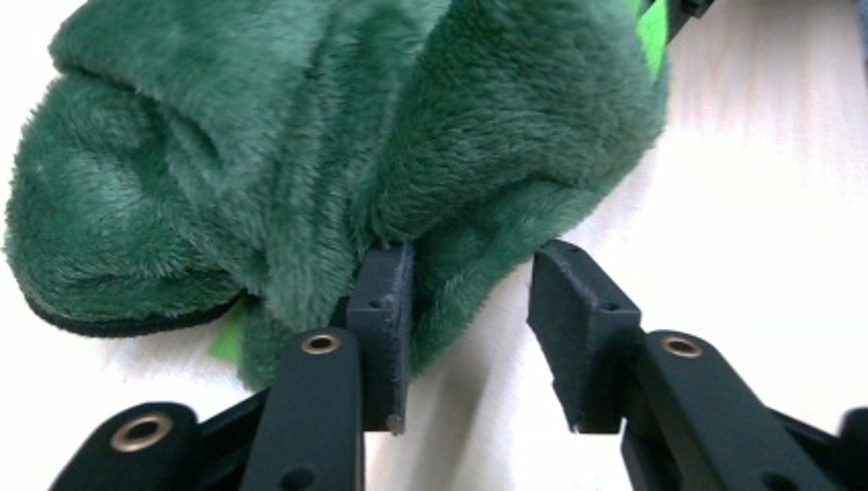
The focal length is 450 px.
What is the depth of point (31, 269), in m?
0.107
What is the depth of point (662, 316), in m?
0.142
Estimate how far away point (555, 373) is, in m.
0.086
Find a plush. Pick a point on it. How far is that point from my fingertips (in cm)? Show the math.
Where the fingertips would meet: pixel (472, 275), depth ~ 11.4 cm
Plush: pixel (338, 154), depth ~ 9.3 cm
Ahead = object depth - fingertip depth = 9.3 - 11.4 = -2.1 cm
Right of the fingertips ~ -2.9 cm
Down from the fingertips ~ -2.6 cm
Straight-line distance = sqrt(ahead**2 + right**2 + down**2) = sqrt((-2.1)**2 + (-2.9)**2 + (-2.6)**2) = 4.4 cm
